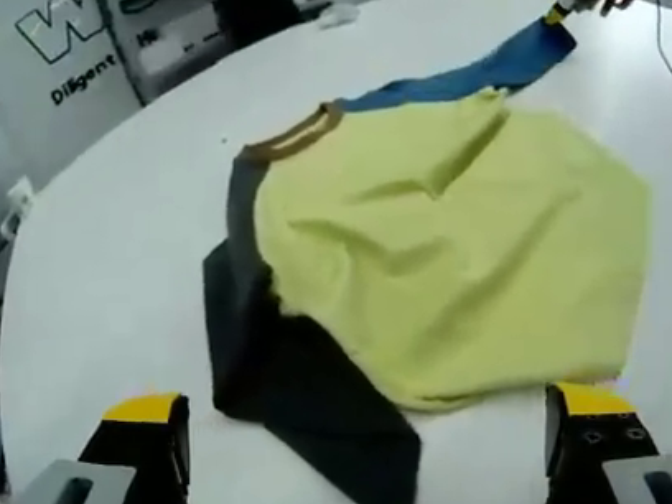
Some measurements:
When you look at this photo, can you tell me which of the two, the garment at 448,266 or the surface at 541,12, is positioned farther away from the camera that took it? the surface at 541,12
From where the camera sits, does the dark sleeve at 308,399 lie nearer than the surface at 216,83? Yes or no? yes
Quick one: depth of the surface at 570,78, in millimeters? approx. 374mm
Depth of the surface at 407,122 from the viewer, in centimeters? approx. 36.2cm
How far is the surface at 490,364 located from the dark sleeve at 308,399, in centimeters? approx. 10.4cm
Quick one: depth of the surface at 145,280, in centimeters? approx. 31.2cm
